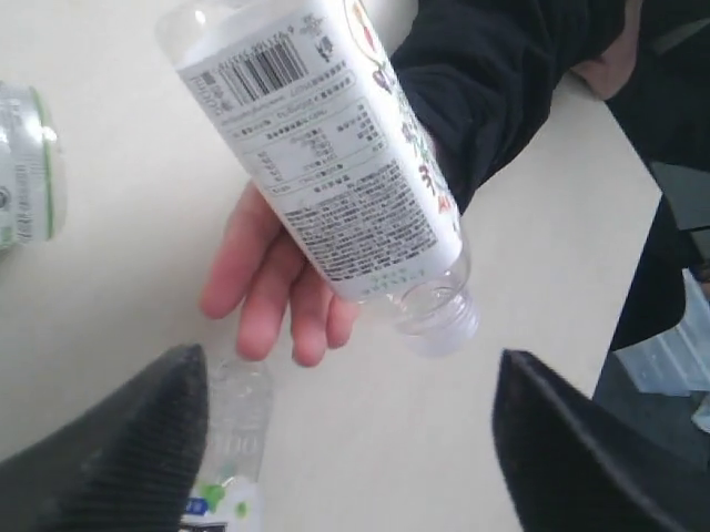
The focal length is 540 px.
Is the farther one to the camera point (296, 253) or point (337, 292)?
point (296, 253)

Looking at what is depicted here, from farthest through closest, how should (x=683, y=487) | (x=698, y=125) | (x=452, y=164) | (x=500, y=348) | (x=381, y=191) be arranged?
1. (x=698, y=125)
2. (x=500, y=348)
3. (x=452, y=164)
4. (x=381, y=191)
5. (x=683, y=487)

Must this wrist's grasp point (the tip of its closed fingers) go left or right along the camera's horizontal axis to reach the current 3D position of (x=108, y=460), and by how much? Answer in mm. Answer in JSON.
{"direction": "left", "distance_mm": 34}

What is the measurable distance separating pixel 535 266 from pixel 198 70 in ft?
1.36

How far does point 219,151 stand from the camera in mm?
339

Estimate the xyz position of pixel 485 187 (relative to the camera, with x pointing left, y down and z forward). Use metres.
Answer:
(-0.117, -0.047, 0.481)

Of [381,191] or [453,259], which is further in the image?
[453,259]

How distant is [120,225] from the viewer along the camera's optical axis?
0.29m

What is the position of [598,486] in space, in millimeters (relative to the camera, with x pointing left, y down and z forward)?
(-34, 34, 76)

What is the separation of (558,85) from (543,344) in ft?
0.92

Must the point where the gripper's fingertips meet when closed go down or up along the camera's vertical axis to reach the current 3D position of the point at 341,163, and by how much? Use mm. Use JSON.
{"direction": "up", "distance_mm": 56}

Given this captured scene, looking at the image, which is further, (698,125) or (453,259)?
(698,125)

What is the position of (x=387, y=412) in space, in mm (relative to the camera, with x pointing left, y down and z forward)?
(-24, 117, 374)

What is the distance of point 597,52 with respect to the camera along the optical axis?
1.639ft

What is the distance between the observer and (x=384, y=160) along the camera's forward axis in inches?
6.92

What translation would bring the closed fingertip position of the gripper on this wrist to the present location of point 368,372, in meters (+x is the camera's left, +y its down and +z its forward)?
(-0.009, 0.058, 0.251)

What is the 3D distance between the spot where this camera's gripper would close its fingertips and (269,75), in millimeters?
87

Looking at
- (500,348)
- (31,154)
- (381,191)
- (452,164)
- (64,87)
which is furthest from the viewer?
(500,348)

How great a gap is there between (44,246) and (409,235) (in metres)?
0.19

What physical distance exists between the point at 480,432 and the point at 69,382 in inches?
11.50

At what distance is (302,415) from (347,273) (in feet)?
0.55

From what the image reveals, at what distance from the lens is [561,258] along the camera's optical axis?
1.736ft

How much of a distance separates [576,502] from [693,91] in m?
0.69

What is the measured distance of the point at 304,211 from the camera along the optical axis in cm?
18.3

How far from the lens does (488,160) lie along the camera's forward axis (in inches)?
14.05

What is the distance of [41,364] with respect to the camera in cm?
26.3

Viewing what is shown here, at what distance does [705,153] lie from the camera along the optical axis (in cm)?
66.7
